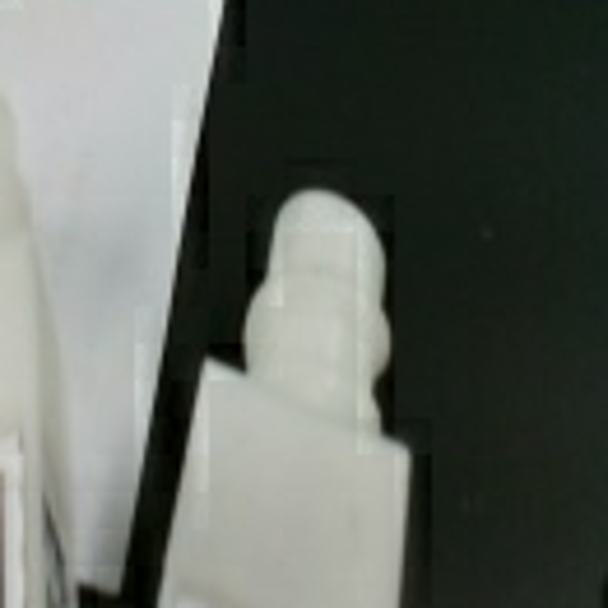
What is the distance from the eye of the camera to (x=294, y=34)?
165 millimetres

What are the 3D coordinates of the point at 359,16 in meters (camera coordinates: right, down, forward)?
(0.013, -0.037, 0.169)

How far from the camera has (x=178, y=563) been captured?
9.6 cm

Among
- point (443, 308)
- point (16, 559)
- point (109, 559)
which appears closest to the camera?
point (16, 559)

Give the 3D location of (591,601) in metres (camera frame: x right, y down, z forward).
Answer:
(0.049, 0.028, 0.131)

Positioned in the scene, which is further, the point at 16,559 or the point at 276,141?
the point at 276,141

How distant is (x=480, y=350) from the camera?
14.4 centimetres

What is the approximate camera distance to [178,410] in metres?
0.14

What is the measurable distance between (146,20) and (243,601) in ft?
0.31

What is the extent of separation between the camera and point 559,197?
0.516 ft

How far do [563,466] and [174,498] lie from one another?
0.232ft

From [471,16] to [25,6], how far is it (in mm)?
103

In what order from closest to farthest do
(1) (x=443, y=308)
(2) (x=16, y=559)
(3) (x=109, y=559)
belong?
(2) (x=16, y=559) → (3) (x=109, y=559) → (1) (x=443, y=308)

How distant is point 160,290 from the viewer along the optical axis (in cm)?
14.2

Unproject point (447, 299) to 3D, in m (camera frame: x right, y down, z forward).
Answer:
(0.028, -0.001, 0.147)

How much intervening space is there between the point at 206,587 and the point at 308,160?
0.236 feet

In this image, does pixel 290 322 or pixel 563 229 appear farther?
pixel 563 229

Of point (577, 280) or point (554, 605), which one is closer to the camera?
point (554, 605)

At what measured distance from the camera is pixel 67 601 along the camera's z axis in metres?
0.11

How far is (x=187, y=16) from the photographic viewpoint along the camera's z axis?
164 millimetres

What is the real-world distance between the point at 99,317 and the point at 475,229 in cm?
7.6

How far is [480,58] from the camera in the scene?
0.17 m

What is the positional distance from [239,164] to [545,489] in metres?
0.07
